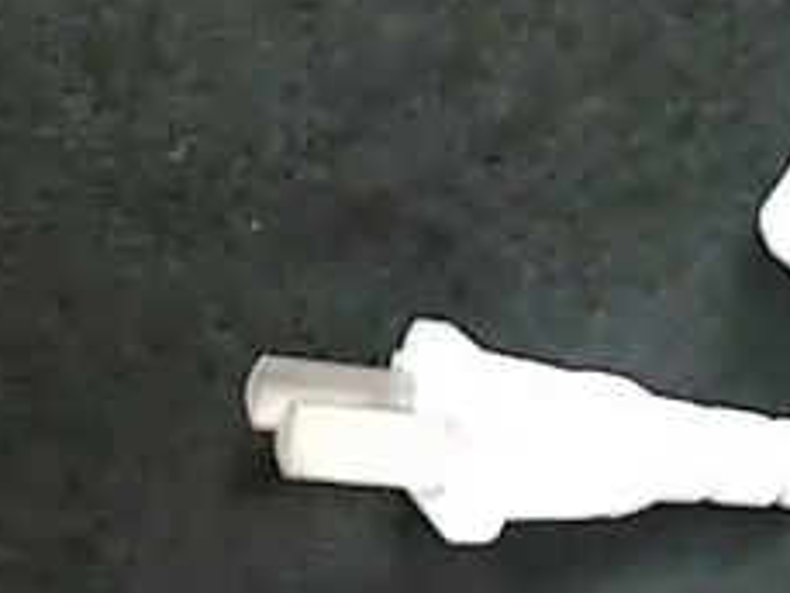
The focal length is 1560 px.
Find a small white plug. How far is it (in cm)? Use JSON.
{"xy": [484, 436], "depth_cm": 12.9}
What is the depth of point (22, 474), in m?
0.140
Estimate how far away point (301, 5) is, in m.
0.145
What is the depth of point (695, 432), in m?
0.133
